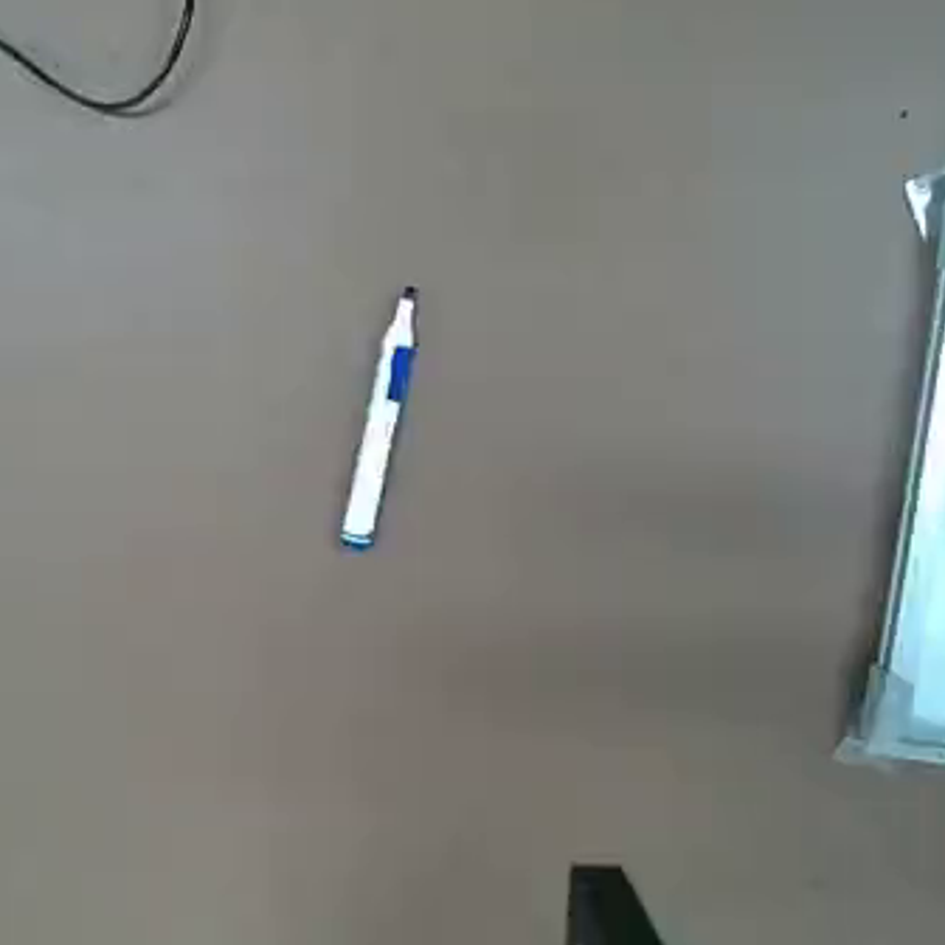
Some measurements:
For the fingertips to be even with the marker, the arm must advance forty-one centimetres.
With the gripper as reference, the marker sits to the right.
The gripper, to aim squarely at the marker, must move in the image up.
